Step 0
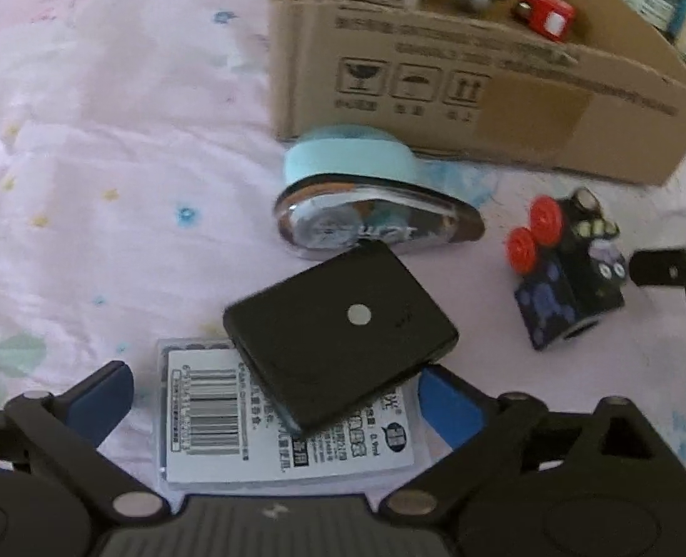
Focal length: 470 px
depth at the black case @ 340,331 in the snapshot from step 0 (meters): 0.155
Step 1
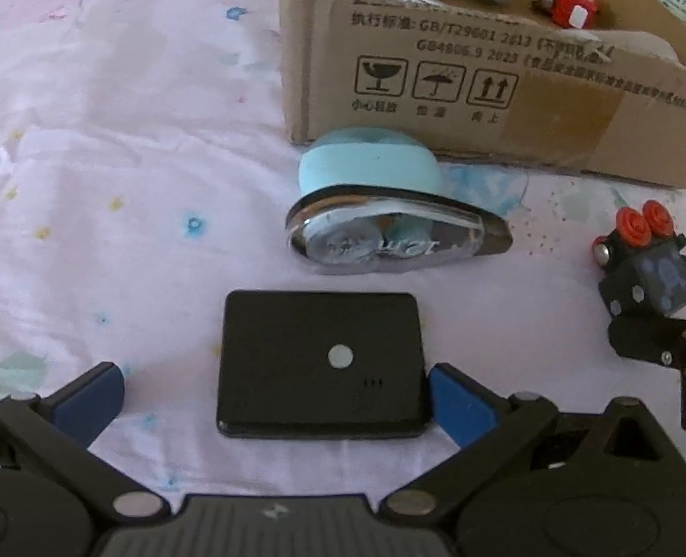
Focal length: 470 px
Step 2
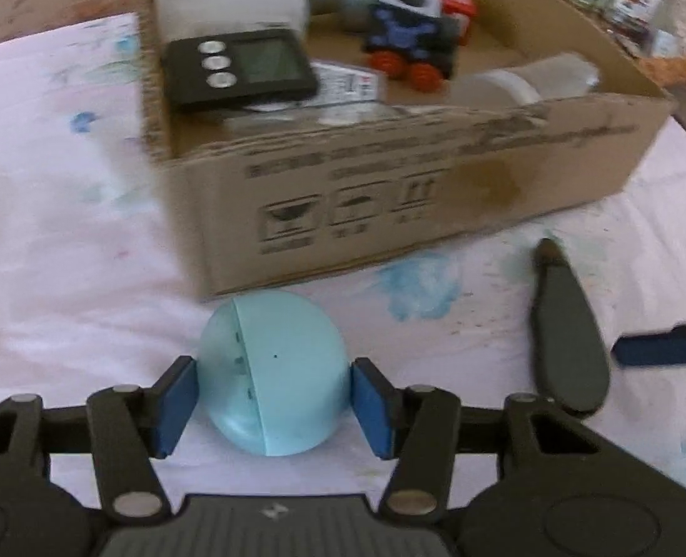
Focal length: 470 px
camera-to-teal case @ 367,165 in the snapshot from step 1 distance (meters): 0.174
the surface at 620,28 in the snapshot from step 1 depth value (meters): 0.277
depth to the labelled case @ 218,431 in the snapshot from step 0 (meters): 0.143
